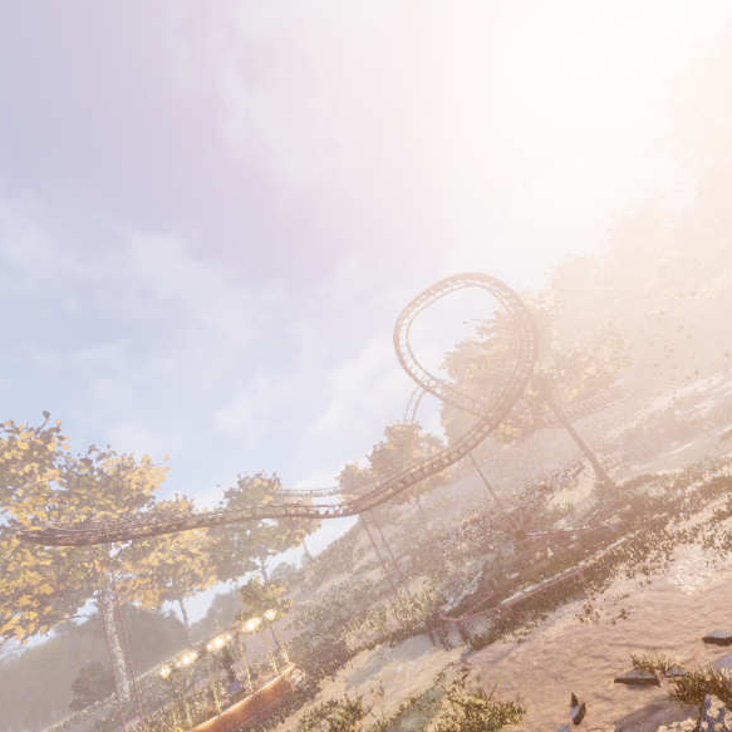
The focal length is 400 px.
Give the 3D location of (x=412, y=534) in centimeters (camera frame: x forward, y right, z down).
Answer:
(5751, 684, 2463)

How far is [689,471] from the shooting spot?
24787 millimetres

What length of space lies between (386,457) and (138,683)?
4737cm

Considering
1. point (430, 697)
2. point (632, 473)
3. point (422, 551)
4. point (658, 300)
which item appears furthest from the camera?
point (658, 300)

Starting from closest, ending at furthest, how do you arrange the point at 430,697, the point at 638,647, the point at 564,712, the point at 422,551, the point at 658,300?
1. the point at 564,712
2. the point at 638,647
3. the point at 430,697
4. the point at 422,551
5. the point at 658,300

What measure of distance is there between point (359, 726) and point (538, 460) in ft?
182

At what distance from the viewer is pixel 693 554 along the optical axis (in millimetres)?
12987

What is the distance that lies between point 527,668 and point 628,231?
67765mm

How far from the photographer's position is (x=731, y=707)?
21.0ft

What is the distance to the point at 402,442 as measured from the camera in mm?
54167

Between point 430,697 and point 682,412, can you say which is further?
point 682,412

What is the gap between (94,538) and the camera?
32998mm

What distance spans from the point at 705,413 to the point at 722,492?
1171 inches

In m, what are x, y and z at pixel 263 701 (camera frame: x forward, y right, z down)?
(23.86, -6.23, 20.46)

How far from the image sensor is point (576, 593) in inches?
603

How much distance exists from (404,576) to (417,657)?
961 inches

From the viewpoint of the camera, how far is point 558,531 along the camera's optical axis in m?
20.9

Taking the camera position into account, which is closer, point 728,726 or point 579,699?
point 728,726

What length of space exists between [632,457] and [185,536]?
6408cm

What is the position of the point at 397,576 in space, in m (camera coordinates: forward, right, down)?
(44.83, 3.63, 24.12)

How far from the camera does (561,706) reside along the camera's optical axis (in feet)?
30.5

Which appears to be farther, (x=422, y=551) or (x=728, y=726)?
(x=422, y=551)

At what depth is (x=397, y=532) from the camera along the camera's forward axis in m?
63.6
